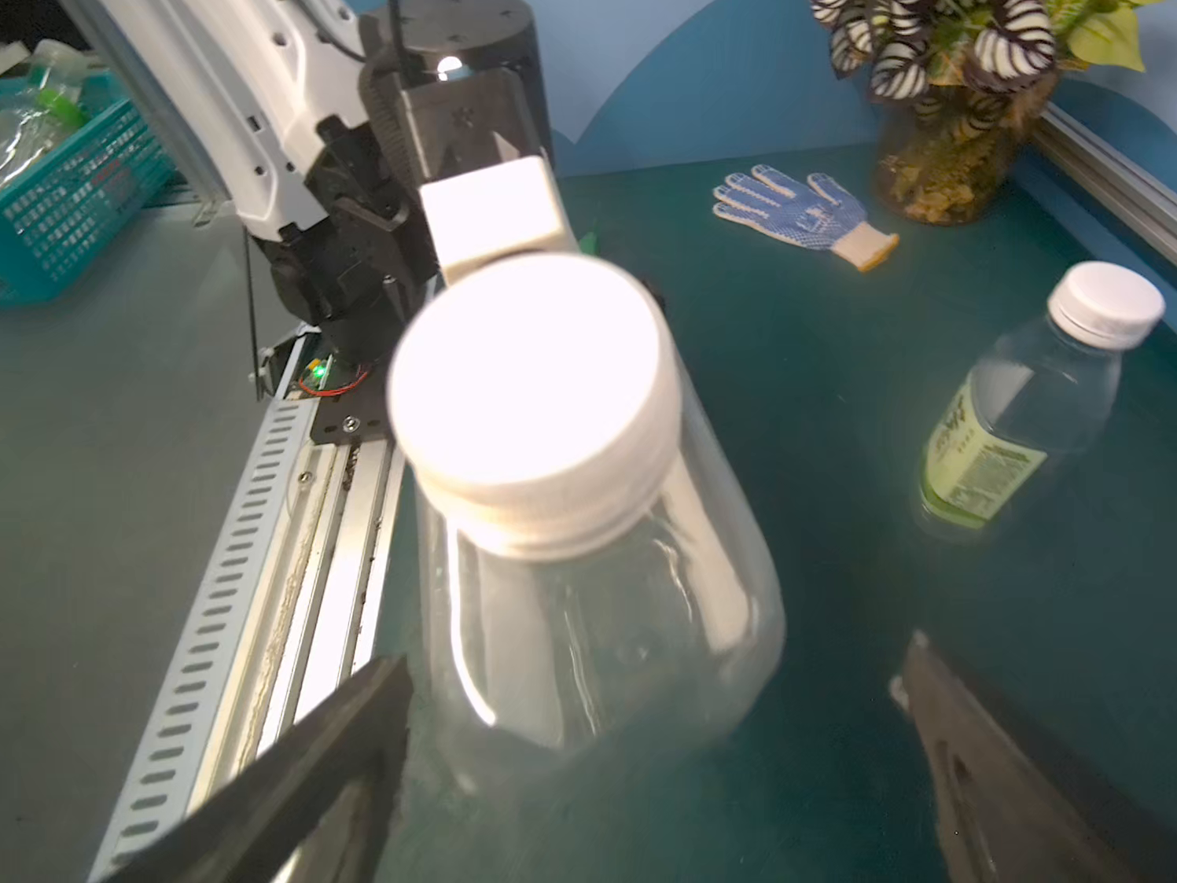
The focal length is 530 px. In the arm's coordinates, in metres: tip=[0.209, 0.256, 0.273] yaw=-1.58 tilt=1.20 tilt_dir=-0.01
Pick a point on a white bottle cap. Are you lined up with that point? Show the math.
White bottle cap: at (532, 377)
Where the gripper would land if lowered vertically: (658, 832)
Gap right in the picture ~ -0.021 m
Gap up in the picture ~ 0.021 m
Picture right, in the arm's axes = (cos(yaw), sin(yaw)) = (cos(-1.58), sin(-1.58)) = (-0.009, -1.000)
Picture up, in the arm's axes = (-sin(yaw), cos(yaw)) = (1.000, -0.009)
Move = gap right * picture right + gap up * picture up = -0.021 * (-0.009, -1.000) + 0.021 * (1.000, -0.009) = (0.021, 0.021) m
New position = tip + move = (0.209, 0.256) + (0.021, 0.021) = (0.230, 0.277) m
Length of the move = sqrt(0.021**2 + 0.021**2) = 0.030 m
Lined up (within 0.02 m)? 0.030 >= 0.02, so no
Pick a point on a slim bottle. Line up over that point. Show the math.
Slim bottle: at (1030, 406)
Where the gripper would land if lowered vertically: (658, 832)
Gap right in the picture ~ 0.198 m
Gap up in the picture ~ 0.160 m
Picture right, in the arm's axes = (cos(yaw), sin(yaw)) = (cos(-1.58), sin(-1.58)) = (-0.009, -1.000)
Picture up, in the arm's axes = (-sin(yaw), cos(yaw)) = (1.000, -0.009)
Move = gap right * picture right + gap up * picture up = 0.198 * (-0.009, -1.000) + 0.160 * (1.000, -0.009) = (0.158, -0.199) m
New position = tip + move = (0.209, 0.256) + (0.158, -0.199) = (0.367, 0.057) m
Length of the move = sqrt(0.158**2 + (-0.199)**2) = 0.254 m
Lined up to begin with (within 0.02 m)? 0.254 >= 0.02, so no
